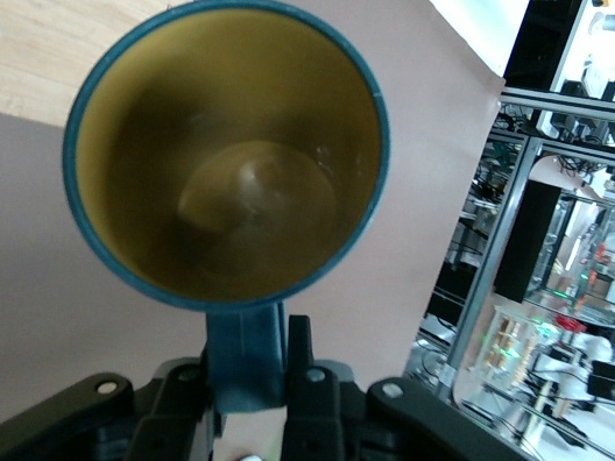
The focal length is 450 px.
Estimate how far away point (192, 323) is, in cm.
65.8
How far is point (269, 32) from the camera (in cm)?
10.4
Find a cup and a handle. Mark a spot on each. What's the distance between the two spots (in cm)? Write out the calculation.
Cup: at (228, 163), depth ≈ 14.6 cm
Handle: at (246, 361), depth ≈ 11.4 cm
Offset across the image ≈ 5.3 cm
Depth offset = 14.6 - 11.4 = 3.2 cm
Total distance = √(offset across the image² + depth offset²) = √(5.3² + 3.2²) = 6.2 cm
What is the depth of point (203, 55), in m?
0.110
